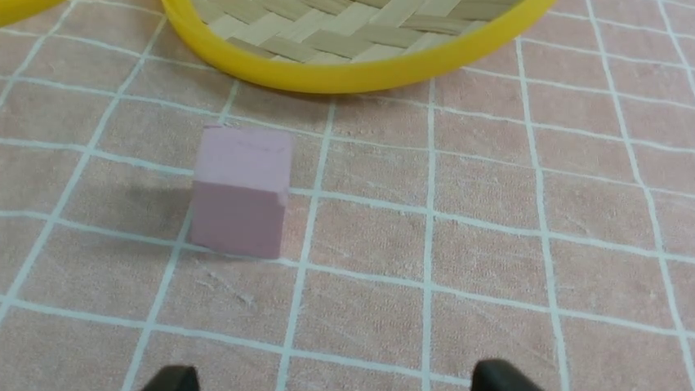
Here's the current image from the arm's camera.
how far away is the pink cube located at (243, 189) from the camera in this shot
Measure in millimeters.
259

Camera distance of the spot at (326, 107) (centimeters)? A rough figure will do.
36

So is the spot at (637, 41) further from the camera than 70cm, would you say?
No

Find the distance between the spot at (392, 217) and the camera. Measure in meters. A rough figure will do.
0.31

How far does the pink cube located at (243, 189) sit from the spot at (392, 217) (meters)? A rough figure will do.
0.07

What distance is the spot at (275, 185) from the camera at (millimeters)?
261

